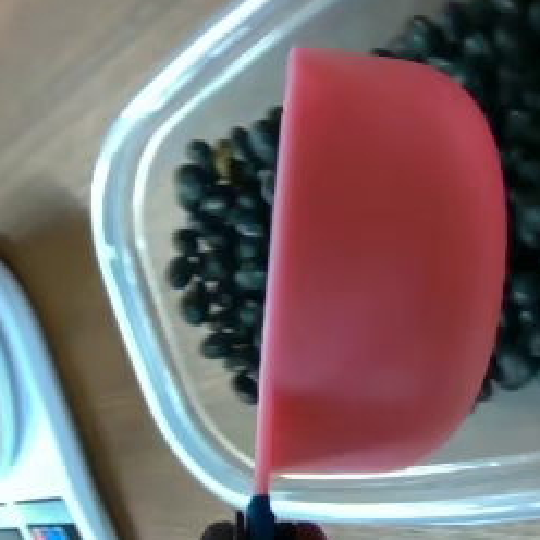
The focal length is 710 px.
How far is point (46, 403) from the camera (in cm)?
36.6
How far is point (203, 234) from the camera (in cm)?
20.6
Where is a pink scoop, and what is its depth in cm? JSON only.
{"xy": [388, 249], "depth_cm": 9.6}
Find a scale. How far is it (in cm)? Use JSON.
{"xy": [35, 510], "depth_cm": 39.5}
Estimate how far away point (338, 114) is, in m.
0.098
